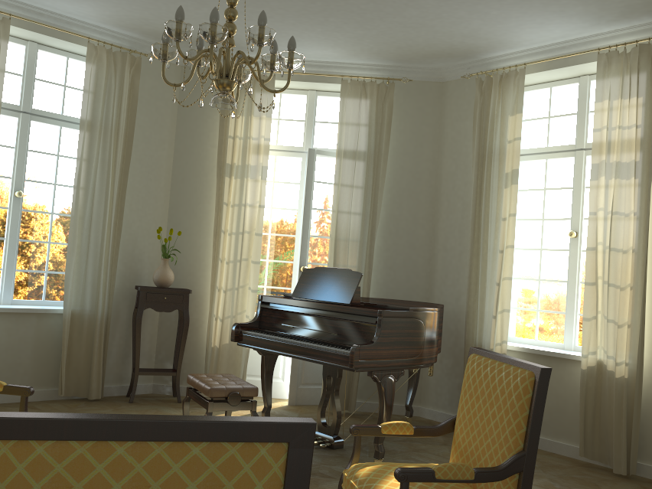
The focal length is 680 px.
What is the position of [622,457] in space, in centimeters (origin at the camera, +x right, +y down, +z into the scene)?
(227, 163, 519)

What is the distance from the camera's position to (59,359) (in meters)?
6.50

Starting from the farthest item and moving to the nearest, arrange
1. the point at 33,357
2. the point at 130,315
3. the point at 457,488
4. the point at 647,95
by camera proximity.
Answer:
the point at 130,315, the point at 33,357, the point at 647,95, the point at 457,488

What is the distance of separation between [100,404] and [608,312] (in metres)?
4.60

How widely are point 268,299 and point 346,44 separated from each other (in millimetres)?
2589

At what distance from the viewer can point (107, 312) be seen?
669cm

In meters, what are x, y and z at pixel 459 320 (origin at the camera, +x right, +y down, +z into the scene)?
(1.32, 0.75, 6.70)

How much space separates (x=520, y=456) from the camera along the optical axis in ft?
8.43

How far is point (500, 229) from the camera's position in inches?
244

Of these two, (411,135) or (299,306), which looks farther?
(411,135)

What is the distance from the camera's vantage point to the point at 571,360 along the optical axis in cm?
579

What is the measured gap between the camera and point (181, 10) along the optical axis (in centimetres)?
309

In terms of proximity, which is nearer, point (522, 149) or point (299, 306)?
point (299, 306)

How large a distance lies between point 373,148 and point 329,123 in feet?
2.50

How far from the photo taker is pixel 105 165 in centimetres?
657

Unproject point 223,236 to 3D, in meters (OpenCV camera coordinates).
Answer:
(-1.06, -0.08, 7.01)

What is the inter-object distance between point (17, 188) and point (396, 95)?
3.88 meters

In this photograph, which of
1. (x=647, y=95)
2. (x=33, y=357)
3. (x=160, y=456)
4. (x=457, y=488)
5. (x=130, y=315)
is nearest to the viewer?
(x=160, y=456)

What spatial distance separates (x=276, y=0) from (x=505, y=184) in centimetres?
258

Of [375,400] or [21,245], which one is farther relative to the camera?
[375,400]

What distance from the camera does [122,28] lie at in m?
6.59

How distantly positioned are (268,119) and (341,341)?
9.49 ft

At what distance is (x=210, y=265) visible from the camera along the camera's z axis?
717 cm
